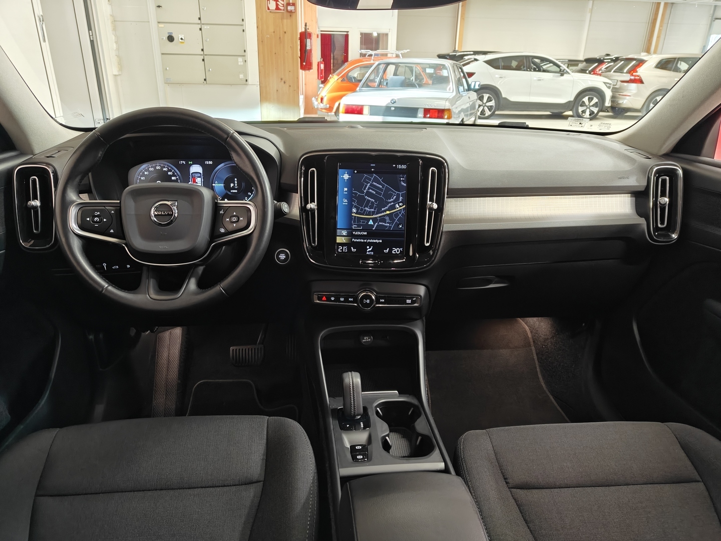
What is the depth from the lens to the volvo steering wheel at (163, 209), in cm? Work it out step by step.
Edges: (55, 208), (273, 208)
Actual span parallel to the image plane ~ 38.7 cm
Span in pixels = 273 - 55 = 218 px
Focal length ~ 500 px
Distance = focal length * actual span / span in pixels = 500 * 38.7 / 218 = 88.8 cm
